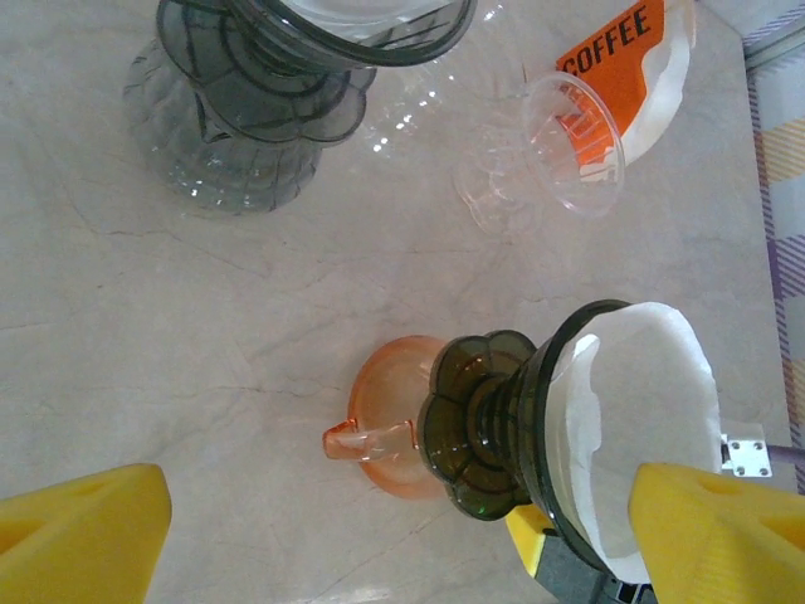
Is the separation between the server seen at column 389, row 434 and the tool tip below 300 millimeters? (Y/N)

Y

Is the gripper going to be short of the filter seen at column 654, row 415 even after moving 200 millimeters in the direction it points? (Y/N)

N

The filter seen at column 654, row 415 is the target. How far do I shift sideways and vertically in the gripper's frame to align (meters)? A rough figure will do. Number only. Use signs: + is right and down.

+0.10, +0.05

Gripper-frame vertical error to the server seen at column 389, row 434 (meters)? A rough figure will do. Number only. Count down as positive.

+0.10

